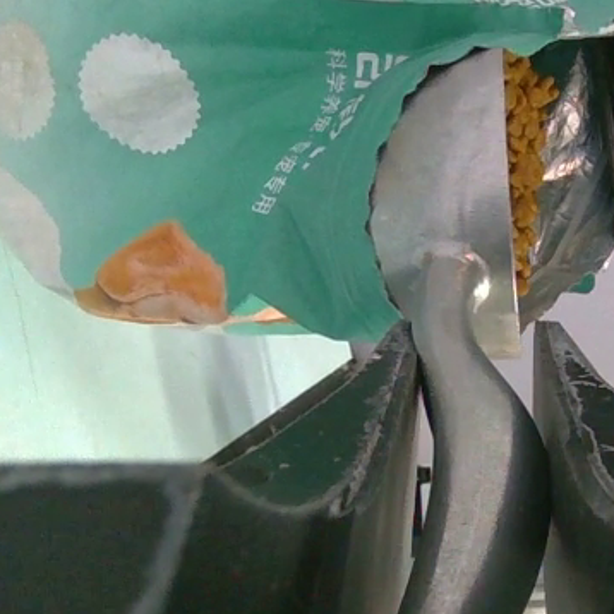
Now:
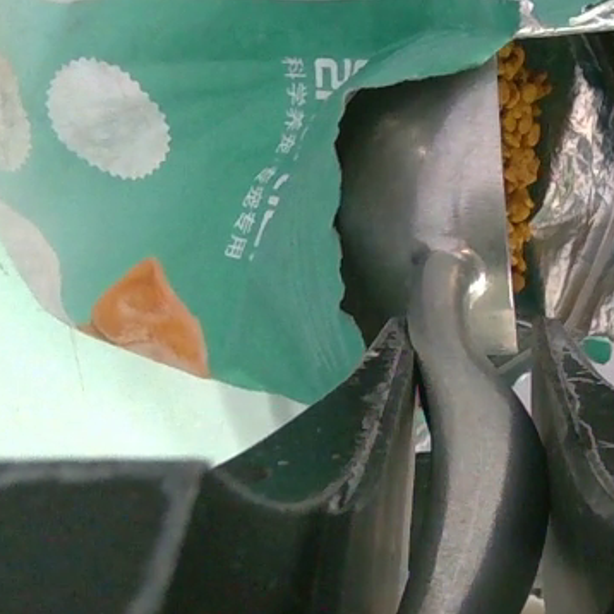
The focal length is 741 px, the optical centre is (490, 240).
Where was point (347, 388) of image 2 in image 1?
on the gripper
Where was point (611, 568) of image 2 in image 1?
on the gripper
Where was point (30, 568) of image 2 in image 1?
on the gripper
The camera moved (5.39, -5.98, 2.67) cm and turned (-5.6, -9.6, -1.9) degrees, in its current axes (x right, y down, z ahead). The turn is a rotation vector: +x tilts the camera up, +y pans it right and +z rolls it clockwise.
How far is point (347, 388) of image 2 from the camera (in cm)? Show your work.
Match in image 1: it moves with the camera, so can't triangulate
Depth by eye ≈ 10.3 cm
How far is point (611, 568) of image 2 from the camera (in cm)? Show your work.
Match in image 1: it moves with the camera, so can't triangulate
Depth by eye ≈ 5.8 cm
